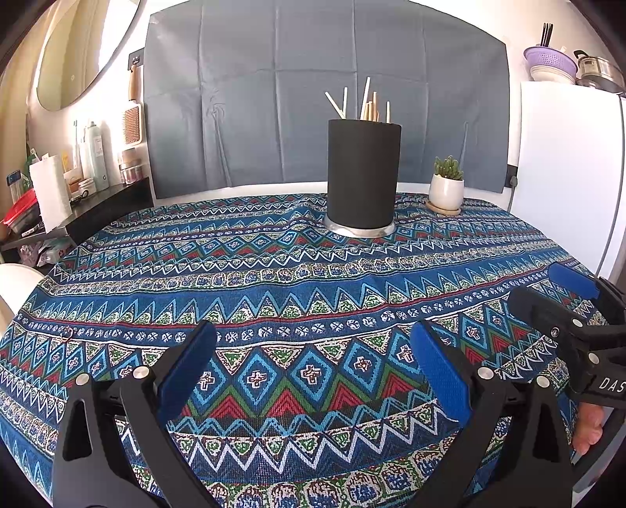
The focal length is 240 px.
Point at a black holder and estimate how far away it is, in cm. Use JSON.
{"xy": [364, 176], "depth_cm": 30.8}
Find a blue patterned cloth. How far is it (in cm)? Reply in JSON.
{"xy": [313, 281], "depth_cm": 24.6}
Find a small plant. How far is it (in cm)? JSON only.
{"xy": [446, 188], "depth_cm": 42.7}
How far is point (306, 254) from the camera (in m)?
0.292
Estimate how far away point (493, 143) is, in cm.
58.9
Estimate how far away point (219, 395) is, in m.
0.133
